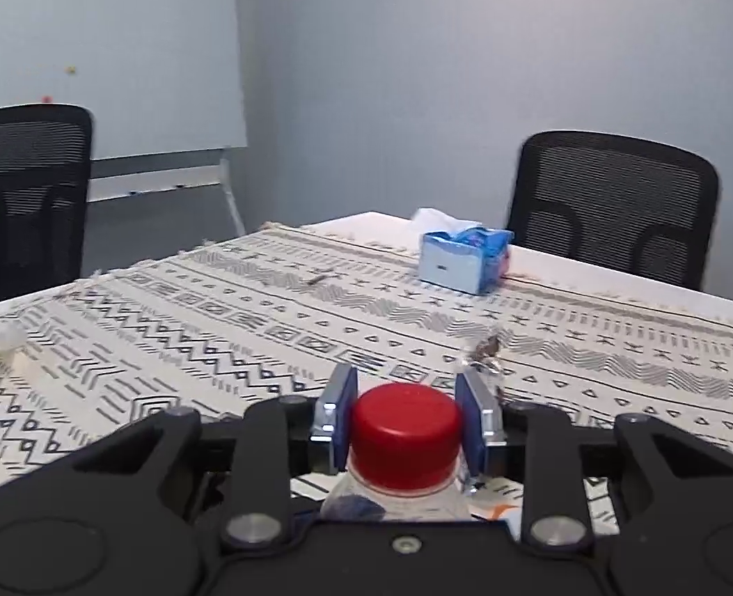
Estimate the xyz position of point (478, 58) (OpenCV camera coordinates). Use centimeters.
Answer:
(41.0, -88.5, 174.7)

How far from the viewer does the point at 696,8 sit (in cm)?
125.3

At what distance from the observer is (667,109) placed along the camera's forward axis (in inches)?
55.90

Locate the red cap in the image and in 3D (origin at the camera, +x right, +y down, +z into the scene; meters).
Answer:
[407,433], at (0.009, 0.029, 0.110)

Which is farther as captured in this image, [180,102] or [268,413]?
[180,102]

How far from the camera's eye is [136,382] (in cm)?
45.6

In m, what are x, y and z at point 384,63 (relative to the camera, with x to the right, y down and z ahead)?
(0.065, -0.955, 1.968)

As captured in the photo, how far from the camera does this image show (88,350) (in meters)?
0.500

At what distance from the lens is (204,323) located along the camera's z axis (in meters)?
0.593

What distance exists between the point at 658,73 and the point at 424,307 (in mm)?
1359

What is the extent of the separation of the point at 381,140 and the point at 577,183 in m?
1.185

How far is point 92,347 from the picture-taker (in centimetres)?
50.7

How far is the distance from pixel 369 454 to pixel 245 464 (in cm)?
4.4

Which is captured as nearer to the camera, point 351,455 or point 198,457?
point 198,457

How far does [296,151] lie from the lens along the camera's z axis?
2316 millimetres

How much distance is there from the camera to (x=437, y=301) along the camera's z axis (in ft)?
2.307

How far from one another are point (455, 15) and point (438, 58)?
187mm

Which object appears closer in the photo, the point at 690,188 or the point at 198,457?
the point at 198,457
